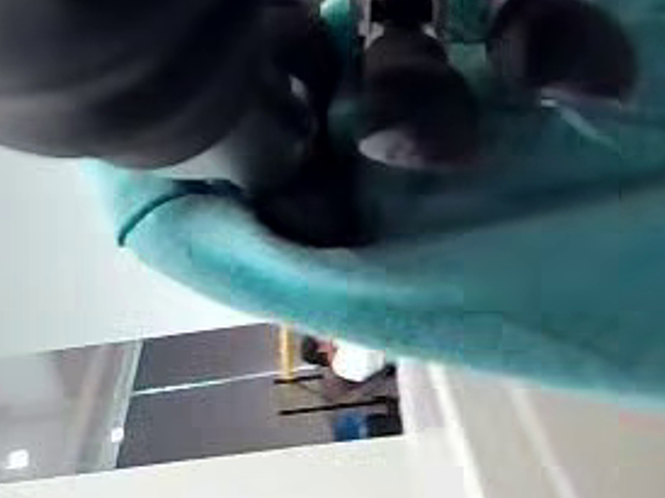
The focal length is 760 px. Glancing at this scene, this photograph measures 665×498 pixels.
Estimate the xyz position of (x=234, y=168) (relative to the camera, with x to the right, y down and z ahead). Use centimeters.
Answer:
(-1.3, -1.1, 10.3)

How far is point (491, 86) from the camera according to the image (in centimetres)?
11.9

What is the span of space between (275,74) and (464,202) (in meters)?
0.036

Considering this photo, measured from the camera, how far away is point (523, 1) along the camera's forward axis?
109mm

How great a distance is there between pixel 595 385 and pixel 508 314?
16 millimetres

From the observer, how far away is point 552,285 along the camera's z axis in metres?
0.112

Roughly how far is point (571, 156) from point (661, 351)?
29 millimetres

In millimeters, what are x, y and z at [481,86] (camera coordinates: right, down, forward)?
(23, -25, 119)

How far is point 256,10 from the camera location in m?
0.079

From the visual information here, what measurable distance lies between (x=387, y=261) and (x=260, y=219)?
0.064 ft

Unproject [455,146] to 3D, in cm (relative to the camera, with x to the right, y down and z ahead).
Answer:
(1.6, -1.3, 9.9)

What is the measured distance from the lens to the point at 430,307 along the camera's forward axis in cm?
11.0

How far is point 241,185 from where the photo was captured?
108mm

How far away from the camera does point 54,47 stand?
6.4 cm

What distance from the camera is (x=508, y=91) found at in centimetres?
11.9

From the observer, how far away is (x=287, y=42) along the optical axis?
112 millimetres

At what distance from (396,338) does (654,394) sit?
3.6 cm
